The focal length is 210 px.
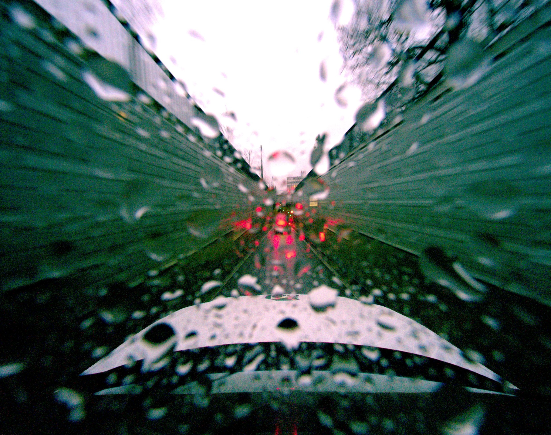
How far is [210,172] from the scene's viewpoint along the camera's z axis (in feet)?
20.6

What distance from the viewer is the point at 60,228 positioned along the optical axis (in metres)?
1.99

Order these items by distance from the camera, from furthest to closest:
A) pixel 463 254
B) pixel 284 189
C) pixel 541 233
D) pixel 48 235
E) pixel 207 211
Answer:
pixel 284 189, pixel 207 211, pixel 463 254, pixel 541 233, pixel 48 235

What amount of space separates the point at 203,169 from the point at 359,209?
519 cm

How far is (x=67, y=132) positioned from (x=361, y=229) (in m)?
7.14

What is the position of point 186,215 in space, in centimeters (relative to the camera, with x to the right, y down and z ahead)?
(-208, -2, 461)

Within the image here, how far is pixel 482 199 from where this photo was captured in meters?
2.77

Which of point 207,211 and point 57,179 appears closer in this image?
point 57,179

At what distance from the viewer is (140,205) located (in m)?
3.12

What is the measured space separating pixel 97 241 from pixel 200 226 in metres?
2.97

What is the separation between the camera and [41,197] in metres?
1.84

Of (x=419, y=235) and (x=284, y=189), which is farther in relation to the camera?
(x=284, y=189)

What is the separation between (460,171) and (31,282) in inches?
203

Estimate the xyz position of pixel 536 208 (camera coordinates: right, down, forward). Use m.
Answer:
(2.73, -0.08, 2.19)

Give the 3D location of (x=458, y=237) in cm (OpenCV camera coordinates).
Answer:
(274, 32, 315)

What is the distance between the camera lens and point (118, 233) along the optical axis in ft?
8.77

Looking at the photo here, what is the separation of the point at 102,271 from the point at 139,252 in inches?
26.0

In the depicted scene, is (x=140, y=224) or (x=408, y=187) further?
(x=408, y=187)

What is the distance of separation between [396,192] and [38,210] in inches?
225

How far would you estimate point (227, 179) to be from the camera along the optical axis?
27.6 ft

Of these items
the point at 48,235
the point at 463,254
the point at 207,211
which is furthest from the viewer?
the point at 207,211

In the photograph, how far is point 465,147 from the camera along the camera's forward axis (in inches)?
118

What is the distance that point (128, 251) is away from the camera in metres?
2.85
